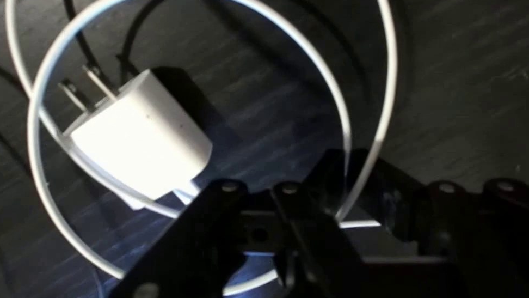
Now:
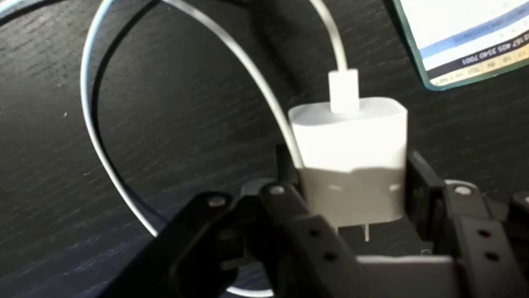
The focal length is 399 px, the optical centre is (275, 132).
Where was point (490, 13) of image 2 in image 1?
out of view
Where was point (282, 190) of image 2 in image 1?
on the gripper
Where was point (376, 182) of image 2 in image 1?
out of view
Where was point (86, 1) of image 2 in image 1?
out of view
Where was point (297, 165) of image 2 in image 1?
moved
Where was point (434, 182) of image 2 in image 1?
on the gripper
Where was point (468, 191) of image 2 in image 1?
on the gripper
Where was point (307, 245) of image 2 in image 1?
on the gripper
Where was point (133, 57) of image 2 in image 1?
out of view
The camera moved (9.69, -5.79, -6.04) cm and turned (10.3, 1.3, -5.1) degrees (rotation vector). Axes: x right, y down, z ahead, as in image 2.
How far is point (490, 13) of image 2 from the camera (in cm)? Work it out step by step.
Same point in image 1: out of view, so can't triangulate
Estimated depth: about 20.1 cm
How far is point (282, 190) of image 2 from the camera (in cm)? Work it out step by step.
Same point in image 1: it moves with the camera, so can't triangulate
Estimated depth: about 12.5 cm
